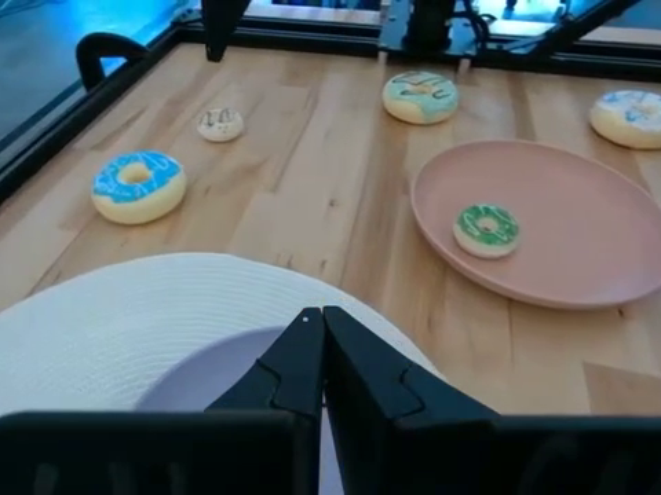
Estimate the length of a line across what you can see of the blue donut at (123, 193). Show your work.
Actual span ~ 7.4 cm
Opposite edges: (96, 194), (170, 157)
Span in the image = sqrt((170 - 96)**2 + (194 - 157)**2) = 83 px
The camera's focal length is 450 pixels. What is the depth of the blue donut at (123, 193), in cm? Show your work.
Depth = focal length * actual span / span in the image = 450 * 7.4 / 83 = 40.1 cm
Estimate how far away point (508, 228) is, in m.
0.343
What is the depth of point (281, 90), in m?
0.562
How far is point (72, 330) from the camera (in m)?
0.311
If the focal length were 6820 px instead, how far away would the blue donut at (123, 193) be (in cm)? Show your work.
Depth = focal length * actual span / span in the image = 6820 * 7.4 / 83 = 608.0 cm
